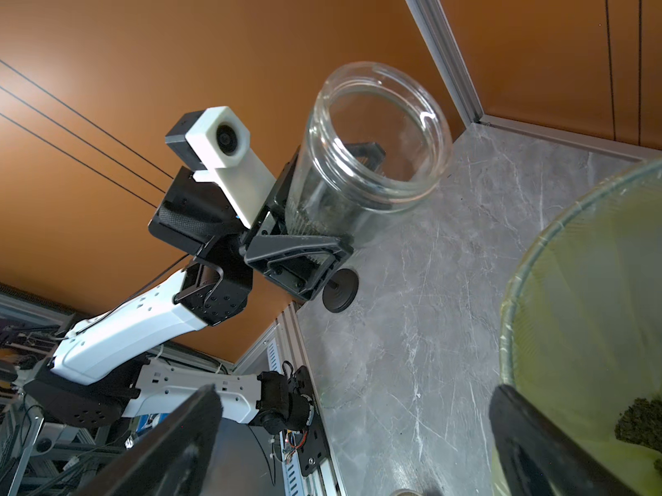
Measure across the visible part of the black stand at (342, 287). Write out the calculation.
True size ≈ 11.3 cm
Edge pixels: (326, 308), (355, 273)
Size in pixels = √((355 - 326)² + (308 - 273)²) = 45 px
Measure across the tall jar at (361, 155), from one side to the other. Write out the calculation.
True size ≈ 7.2 cm
Edge pixels: (303, 140), (441, 177)
Size in pixels = √((441 - 303)² + (177 - 140)²) = 143 px
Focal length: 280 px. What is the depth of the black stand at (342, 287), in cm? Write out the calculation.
Distance from the camera = focal length · true size / size in pixels = 280 · 11.3 / 45 = 70.3 cm
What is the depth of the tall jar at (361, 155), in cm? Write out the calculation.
Distance from the camera = focal length · true size / size in pixels = 280 · 7.2 / 143 = 14.1 cm
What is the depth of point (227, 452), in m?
0.704
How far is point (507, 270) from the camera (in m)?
0.493
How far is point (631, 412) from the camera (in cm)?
29.2
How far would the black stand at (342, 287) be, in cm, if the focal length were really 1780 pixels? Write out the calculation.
Distance from the camera = focal length · true size / size in pixels = 1780 · 11.3 / 45 = 447.0 cm
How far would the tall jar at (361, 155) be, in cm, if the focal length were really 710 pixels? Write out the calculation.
Distance from the camera = focal length · true size / size in pixels = 710 · 7.2 / 143 = 35.7 cm
